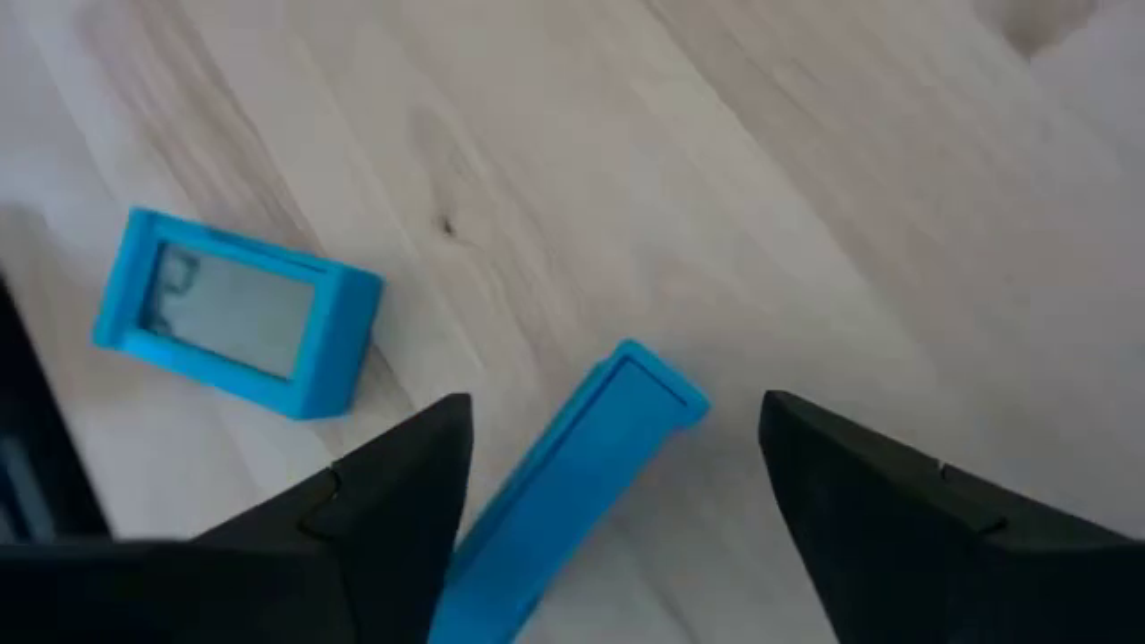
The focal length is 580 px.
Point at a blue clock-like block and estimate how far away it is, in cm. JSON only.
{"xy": [235, 322], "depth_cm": 13.5}
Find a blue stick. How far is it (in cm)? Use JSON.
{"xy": [573, 474], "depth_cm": 8.9}
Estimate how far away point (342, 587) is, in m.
0.06
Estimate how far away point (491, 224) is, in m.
0.13
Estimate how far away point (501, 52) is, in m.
0.13
